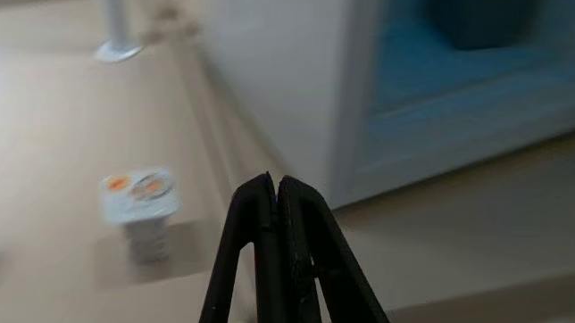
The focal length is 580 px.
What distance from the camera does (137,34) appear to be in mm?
829

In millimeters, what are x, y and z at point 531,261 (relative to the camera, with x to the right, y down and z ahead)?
(215, 91, 537)

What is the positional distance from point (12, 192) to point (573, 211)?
555mm

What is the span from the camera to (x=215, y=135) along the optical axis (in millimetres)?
620

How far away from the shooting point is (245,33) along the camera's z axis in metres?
0.604

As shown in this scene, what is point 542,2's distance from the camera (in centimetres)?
69.5

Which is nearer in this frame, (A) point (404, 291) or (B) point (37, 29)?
(A) point (404, 291)

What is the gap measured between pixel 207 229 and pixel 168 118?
0.191m

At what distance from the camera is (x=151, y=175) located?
510 millimetres

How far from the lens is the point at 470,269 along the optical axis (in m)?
0.526

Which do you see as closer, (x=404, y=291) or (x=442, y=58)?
(x=404, y=291)

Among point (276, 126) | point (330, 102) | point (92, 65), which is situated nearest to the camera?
point (330, 102)

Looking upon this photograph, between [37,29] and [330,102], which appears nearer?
[330,102]

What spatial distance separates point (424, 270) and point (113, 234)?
285 mm

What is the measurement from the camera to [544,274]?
0.526 meters

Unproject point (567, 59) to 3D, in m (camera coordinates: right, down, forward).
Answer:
(0.302, -0.108, 0.688)

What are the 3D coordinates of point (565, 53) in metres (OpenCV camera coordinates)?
(0.301, -0.114, 0.690)

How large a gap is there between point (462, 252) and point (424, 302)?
73 mm

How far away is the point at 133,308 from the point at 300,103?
0.229 meters

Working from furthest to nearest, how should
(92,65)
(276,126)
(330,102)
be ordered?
(92,65) > (276,126) > (330,102)

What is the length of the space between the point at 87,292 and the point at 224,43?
324 mm

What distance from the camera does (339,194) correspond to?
0.537 meters

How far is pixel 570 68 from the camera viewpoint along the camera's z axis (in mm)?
681
